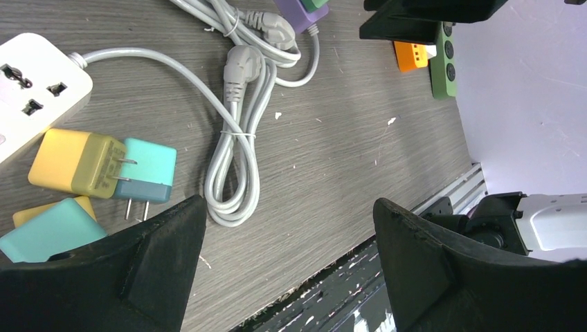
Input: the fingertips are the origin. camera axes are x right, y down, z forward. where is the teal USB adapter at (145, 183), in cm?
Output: [-10.9, -0.6, 7.6]
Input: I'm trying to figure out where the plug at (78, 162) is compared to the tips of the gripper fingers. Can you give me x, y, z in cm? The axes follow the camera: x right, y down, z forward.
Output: [-13.5, -2.2, 4.0]
